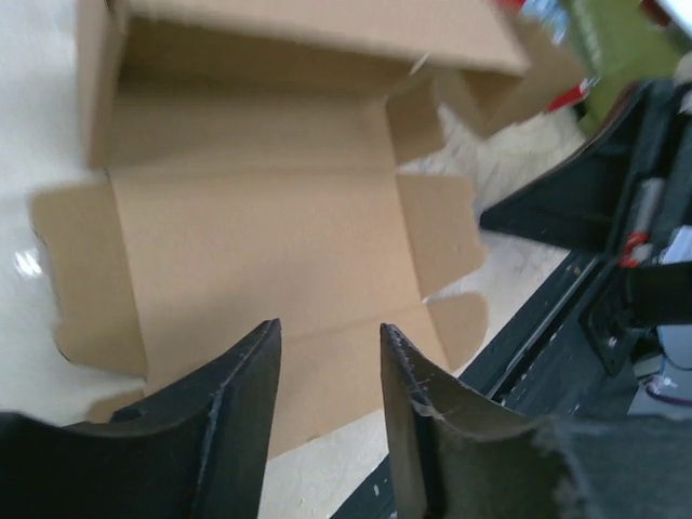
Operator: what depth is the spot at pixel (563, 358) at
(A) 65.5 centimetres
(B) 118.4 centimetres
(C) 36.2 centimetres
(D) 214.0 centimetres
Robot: C
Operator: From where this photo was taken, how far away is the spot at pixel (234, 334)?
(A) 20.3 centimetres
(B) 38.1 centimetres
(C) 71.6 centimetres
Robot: A
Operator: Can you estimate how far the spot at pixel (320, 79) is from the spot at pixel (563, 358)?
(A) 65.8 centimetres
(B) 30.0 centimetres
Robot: B
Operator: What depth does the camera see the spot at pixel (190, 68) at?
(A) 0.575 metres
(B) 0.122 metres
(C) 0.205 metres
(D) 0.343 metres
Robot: C
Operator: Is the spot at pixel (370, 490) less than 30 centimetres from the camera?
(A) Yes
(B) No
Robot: A
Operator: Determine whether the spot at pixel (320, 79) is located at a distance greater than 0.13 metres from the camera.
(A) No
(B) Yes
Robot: B
